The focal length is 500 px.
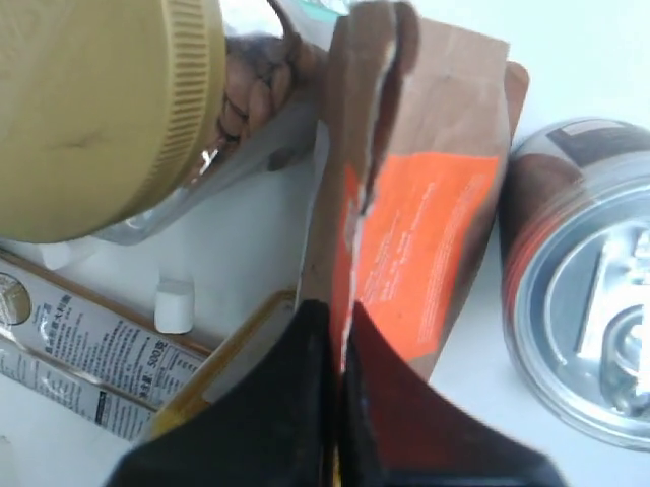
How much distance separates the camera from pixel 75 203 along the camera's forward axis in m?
0.113

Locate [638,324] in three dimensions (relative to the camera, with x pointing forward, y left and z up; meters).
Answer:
(0.121, -0.075, -0.024)

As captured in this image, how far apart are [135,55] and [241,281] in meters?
0.207

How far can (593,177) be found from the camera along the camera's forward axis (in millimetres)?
124

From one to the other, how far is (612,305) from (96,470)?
384mm

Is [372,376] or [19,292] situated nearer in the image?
[372,376]

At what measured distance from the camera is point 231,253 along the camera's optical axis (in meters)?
0.288

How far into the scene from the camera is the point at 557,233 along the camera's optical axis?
12.3cm

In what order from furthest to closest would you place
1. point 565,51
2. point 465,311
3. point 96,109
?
1. point 465,311
2. point 565,51
3. point 96,109

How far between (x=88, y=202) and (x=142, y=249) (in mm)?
202

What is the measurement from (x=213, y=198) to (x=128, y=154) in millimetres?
177

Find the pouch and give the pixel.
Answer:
[427,228]

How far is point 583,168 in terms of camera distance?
0.134 metres

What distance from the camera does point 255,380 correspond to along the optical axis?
79mm

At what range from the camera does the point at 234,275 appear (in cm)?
29.1

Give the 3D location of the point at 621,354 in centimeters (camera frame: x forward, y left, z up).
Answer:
(12.5, -7.3, -3.2)

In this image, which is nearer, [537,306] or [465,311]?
[537,306]

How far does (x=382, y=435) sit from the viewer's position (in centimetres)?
6.2
